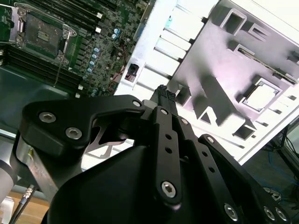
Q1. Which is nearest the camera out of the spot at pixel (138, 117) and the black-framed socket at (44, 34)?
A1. the spot at pixel (138, 117)

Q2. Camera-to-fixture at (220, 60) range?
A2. 0.348 metres

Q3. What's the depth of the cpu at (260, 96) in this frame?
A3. 0.367 metres

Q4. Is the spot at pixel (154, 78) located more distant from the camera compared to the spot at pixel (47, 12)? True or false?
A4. true

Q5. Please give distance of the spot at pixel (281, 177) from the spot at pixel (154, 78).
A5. 1.979 metres

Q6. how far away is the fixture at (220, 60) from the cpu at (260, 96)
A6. 0.111 metres

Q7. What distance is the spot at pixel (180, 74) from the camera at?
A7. 0.367 metres

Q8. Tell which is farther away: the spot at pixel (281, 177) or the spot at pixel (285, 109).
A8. the spot at pixel (281, 177)

